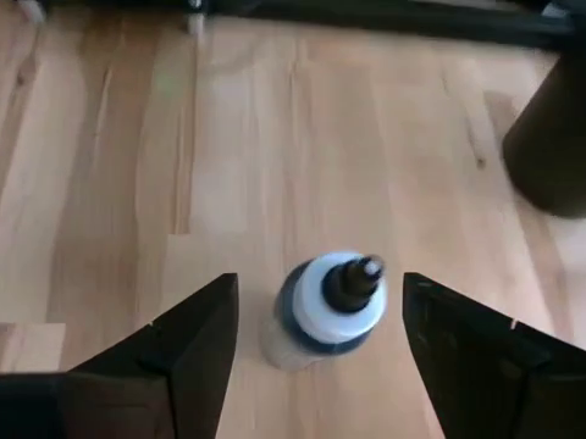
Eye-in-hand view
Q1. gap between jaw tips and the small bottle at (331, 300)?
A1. 0.3in

